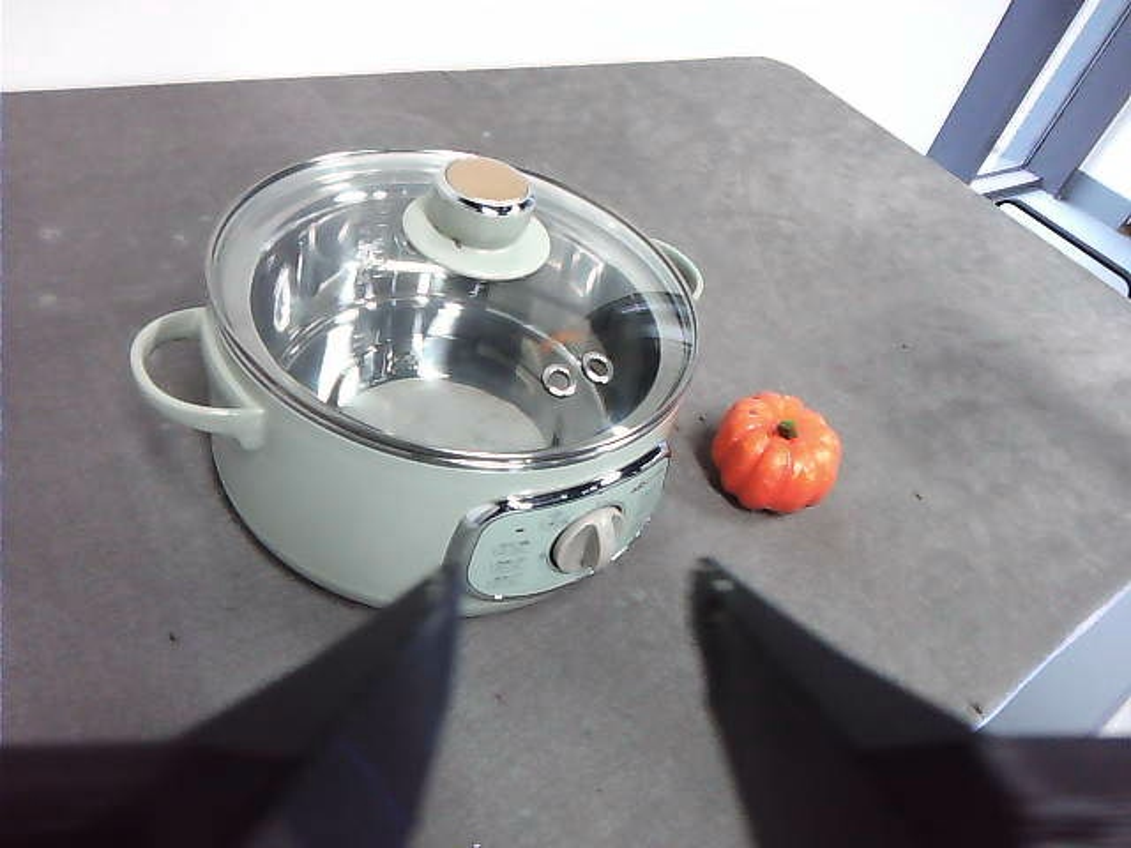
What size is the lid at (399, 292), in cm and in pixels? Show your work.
Actual size ≈ 23.6 cm
Edge pixels: (215, 240), (689, 375)
Size in pixels = √((689 − 215)² + (375 − 240)²) = 493 px
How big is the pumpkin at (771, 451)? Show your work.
Actual size ≈ 8.0 cm
Edge pixels: (712, 444), (838, 460)
Size in pixels = √((838 − 712)² + (460 − 444)²) = 127 px
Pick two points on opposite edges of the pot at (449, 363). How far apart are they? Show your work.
Actual size ≈ 24.3 cm
Edge pixels: (209, 254), (655, 505)
Size in pixels = √((655 − 209)² + (505 − 254)²) = 512 px
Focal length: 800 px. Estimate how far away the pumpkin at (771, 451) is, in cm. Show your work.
Distance from the camera = focal length × actual size ÷ size in pixels = 800 × 8.0 ÷ 127 = 50.4 cm
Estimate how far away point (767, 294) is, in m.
0.72
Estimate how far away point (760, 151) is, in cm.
92.5
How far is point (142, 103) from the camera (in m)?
0.70
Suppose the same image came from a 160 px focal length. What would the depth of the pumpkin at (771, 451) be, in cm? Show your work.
Distance from the camera = focal length × actual size ÷ size in pixels = 160 × 8.0 ÷ 127 = 10.1 cm
